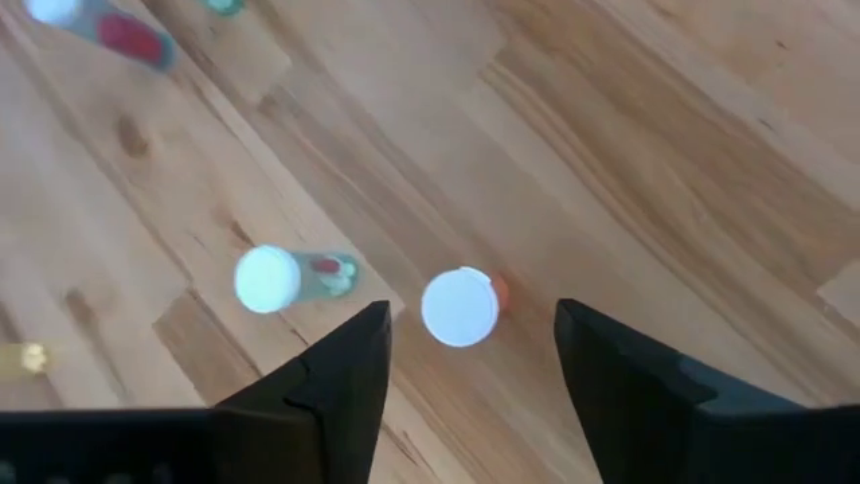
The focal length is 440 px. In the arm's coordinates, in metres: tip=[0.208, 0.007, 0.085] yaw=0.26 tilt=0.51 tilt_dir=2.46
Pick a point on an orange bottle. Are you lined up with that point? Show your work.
Orange bottle: pixel (464, 307)
Spot straight below the gripper: (529, 291)
Error right in the picture ≈ -0.015 m
Error up in the picture ≈ -0.001 m
Picture right, in the arm's axes = (cos(yaw), sin(yaw)) = (cos(0.26), sin(0.26)) = (0.966, 0.257)
Picture up, in the arm's axes = (-sin(yaw), cos(yaw)) = (-0.257, 0.966)
Move = error right * picture right + error up * picture up = -0.015 * (0.966, 0.257) + (-0.001) * (-0.257, 0.966) = (-0.014, -0.005) m
New position = tip + move = (0.208, 0.007) + (-0.014, -0.005) = (0.194, 0.002) m
Length of the move = sqrt((-0.014)^2 + (-0.005)^2) = 0.015 m
Lined up (within 0.02 m)? 0.015 < 0.02, so yes
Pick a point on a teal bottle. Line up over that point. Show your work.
Teal bottle: pixel (276, 278)
Spot straight below the gripper: (529, 291)
Error right in the picture ≈ -0.091 m
Error up in the picture ≈ 0.007 m
Picture right, in the arm's axes = (cos(yaw), sin(yaw)) = (cos(0.26), sin(0.26)) = (0.966, 0.257)
Picture up, in the arm's axes = (-sin(yaw), cos(yaw)) = (-0.257, 0.966)
Move = error right * picture right + error up * picture up = -0.091 * (0.966, 0.257) + 0.007 * (-0.257, 0.966) = (-0.090, -0.017) m
New position = tip + move = (0.208, 0.007) + (-0.090, -0.017) = (0.118, -0.010) m
Length of the move = sqrt((-0.090)^2 + (-0.017)^2) = 0.092 m
Lined up before the move (within 0.02 m)? 0.092 >= 0.02, so no
